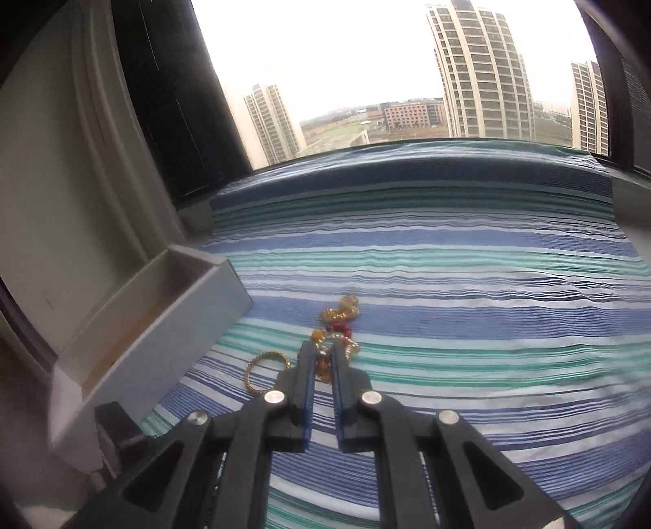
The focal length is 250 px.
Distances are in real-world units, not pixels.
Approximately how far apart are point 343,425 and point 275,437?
0.021 meters

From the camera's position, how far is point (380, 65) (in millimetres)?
477

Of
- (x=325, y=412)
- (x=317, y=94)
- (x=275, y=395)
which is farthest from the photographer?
(x=317, y=94)

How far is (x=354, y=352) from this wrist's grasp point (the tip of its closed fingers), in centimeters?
18.2

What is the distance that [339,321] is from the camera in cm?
34.1

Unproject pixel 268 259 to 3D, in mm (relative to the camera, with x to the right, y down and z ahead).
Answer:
(-125, -37, 538)

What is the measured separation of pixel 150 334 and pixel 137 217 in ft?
2.300

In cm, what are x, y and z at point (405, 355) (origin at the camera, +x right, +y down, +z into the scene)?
(9.6, 9.3, 27.7)

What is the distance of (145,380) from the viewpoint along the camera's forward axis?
27.7 centimetres

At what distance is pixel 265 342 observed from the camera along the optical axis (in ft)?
1.147

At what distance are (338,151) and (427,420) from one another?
729 millimetres

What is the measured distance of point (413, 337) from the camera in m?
0.292

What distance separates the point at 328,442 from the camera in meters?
0.217

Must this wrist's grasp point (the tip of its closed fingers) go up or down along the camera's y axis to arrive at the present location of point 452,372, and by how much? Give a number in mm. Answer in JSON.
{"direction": "down", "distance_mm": 70}

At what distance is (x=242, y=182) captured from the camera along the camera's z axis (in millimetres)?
729

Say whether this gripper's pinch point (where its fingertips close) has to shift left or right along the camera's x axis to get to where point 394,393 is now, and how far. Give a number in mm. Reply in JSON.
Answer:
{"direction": "right", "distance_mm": 74}

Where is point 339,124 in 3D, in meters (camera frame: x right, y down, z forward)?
(0.041, -0.448, 0.637)

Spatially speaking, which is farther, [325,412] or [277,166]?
[277,166]

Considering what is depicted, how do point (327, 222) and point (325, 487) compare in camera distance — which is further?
point (327, 222)

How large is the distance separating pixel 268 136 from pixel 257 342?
0.662 m

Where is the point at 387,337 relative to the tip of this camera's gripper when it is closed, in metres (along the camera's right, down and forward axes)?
(0.078, 0.041, 0.174)

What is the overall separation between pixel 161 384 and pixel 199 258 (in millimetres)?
230

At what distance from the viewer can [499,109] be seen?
0.451 meters

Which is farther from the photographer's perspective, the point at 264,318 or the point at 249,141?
the point at 249,141

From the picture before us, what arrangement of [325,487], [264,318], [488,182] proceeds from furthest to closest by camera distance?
[488,182], [264,318], [325,487]

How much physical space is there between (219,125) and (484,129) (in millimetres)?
833

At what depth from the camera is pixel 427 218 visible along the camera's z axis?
1.619 ft
